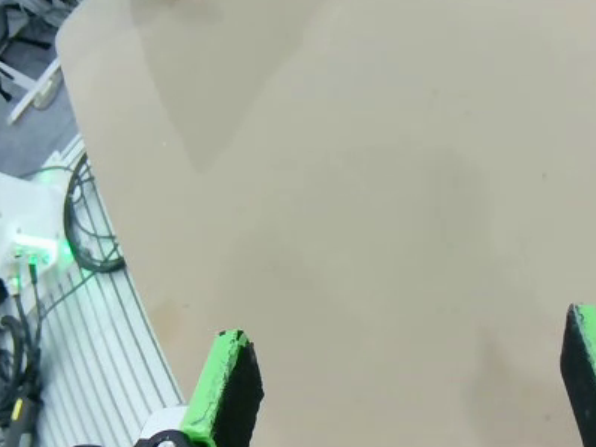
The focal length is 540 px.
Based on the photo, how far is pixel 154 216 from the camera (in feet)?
1.872

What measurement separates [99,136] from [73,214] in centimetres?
17.6

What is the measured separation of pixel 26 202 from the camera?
0.740 meters

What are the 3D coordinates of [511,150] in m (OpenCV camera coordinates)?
(0.173, -0.059, 0.414)

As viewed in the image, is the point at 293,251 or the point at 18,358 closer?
the point at 293,251

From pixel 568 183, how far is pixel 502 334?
0.128 meters

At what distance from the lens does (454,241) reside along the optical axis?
16.39 inches

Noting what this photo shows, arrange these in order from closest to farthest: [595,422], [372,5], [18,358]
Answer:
[595,422], [372,5], [18,358]

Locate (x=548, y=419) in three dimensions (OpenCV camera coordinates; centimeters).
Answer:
(17.6, 14.3, 34.3)

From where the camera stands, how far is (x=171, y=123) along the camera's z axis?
23.72 inches

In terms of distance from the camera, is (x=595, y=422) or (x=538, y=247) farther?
(x=538, y=247)

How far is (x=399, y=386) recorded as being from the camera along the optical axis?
1.315 feet

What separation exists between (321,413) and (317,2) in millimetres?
413

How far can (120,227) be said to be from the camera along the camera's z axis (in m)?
0.587

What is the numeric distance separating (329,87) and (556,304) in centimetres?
29.1

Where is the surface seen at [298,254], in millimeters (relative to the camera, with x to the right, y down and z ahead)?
(0, 28, 478)

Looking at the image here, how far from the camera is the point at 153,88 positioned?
0.640 m

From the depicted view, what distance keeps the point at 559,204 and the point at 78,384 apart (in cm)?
62.7

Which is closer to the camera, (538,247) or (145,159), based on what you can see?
(538,247)

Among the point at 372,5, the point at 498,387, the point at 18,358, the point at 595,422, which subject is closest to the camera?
the point at 595,422

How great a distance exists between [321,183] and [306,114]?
75 millimetres

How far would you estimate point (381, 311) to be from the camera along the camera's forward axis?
42.7 centimetres

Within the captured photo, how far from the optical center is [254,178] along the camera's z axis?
52.5cm
